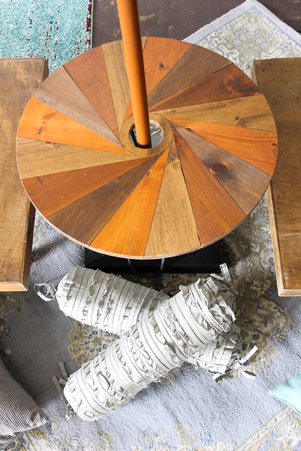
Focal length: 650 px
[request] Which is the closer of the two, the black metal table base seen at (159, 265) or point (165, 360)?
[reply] point (165, 360)
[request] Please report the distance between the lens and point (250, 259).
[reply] roughly 2.29 metres
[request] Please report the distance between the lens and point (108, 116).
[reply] roughly 1.83 metres
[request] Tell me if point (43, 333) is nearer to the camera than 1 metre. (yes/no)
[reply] no
